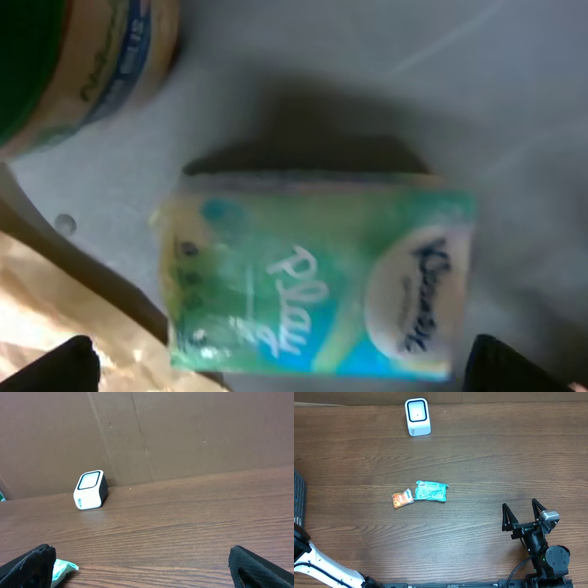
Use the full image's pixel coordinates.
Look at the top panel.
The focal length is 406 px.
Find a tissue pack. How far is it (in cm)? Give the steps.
Position in the image: (319, 274)
Edge pixels: (161, 266), (467, 280)
Span in the image = √((467 − 161)² + (280 − 266)²) = 306 px
Physical span ≈ 7.1 cm
Depth = focal length × physical span ÷ span in the image = 406 × 7.1 ÷ 306 = 9.4 cm
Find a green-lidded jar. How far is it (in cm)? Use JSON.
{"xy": [7, 69], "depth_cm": 4.4}
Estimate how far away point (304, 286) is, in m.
0.093
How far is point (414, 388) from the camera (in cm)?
13.3
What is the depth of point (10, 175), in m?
0.120
